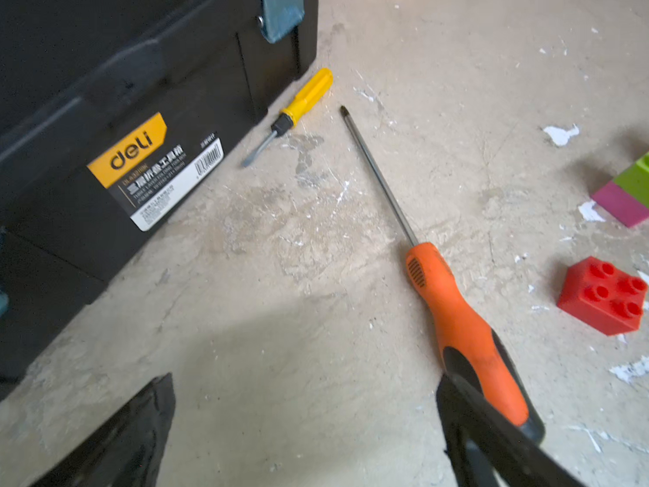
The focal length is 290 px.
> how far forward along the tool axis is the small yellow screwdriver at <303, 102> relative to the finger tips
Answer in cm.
22.1 cm
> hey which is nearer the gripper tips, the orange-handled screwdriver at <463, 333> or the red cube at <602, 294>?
the orange-handled screwdriver
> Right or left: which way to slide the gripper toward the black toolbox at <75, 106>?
left
